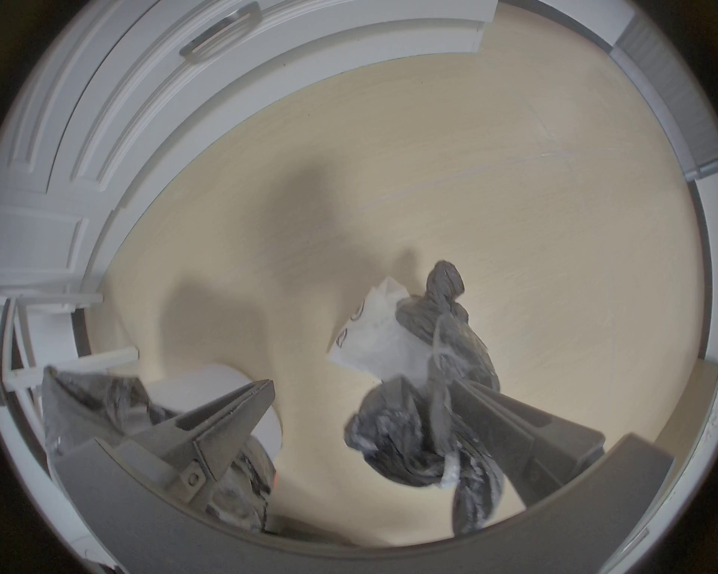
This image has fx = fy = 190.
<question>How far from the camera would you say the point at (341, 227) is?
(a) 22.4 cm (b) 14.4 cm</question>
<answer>a</answer>
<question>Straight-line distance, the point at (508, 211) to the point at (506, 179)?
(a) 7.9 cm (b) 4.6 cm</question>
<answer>b</answer>
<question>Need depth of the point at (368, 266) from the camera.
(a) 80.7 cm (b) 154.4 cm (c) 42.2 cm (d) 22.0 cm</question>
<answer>d</answer>
